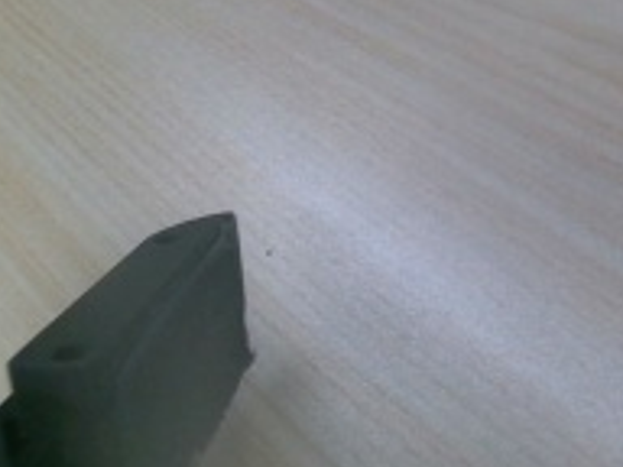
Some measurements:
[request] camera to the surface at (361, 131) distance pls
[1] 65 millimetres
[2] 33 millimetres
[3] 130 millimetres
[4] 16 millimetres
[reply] [3]
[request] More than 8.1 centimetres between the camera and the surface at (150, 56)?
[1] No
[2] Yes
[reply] [2]
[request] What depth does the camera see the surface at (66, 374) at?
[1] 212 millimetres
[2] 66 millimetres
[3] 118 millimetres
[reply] [2]
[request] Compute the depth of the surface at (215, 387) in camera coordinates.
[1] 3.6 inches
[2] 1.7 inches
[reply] [1]
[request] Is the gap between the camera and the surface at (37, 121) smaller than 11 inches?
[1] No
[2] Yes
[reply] [2]
